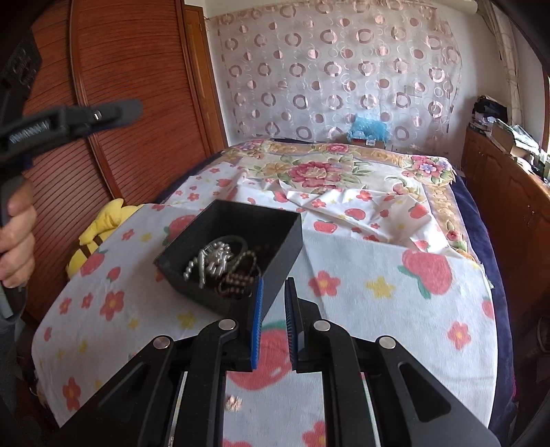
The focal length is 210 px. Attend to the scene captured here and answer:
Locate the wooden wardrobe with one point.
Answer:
(137, 68)

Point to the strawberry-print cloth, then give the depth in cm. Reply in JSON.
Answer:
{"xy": [378, 268], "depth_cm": 23.3}

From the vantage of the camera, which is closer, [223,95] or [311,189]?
[311,189]

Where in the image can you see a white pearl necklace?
[213, 258]

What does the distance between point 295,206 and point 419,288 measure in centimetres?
63.9

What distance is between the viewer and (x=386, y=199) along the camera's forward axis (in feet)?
2.415

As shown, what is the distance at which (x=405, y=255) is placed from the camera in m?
0.237

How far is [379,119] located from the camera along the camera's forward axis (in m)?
1.547

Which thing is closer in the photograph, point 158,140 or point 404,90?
point 158,140

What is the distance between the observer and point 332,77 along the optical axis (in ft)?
4.753

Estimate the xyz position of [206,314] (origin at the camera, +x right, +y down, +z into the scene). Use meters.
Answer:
(-0.076, 0.094, 0.219)

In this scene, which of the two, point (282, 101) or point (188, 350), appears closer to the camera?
point (188, 350)

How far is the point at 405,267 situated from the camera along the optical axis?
225mm

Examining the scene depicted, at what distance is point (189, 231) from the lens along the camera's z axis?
0.838 feet

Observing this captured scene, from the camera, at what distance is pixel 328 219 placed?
0.724m

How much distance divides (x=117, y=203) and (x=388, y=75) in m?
2.056

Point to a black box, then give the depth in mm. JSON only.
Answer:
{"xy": [278, 254], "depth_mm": 201}

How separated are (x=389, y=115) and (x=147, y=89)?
1851 mm

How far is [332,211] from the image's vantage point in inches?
29.69

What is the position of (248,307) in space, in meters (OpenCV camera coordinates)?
(-0.011, 0.034, 0.091)

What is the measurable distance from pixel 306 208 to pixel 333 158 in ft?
1.681
